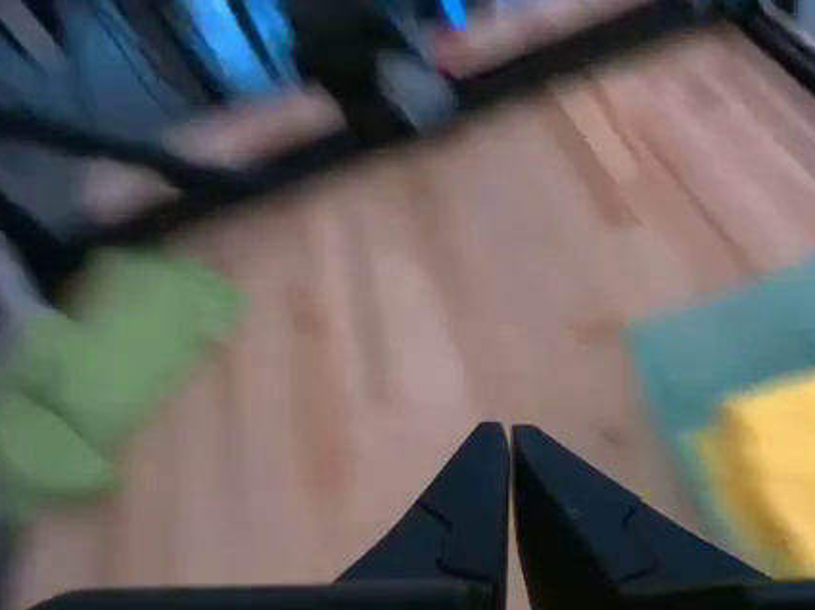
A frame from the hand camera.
How far is the green towel seen at (102, 363) from me, looking through this camera (m)? Use a full sentence.
=> The green towel seen at (102, 363) has a depth from the camera of 0.540 metres.
How long is the green towel seen at (102, 363) (m)? Use a full sentence.
=> The physical length of the green towel seen at (102, 363) comes to roughly 0.250 metres.
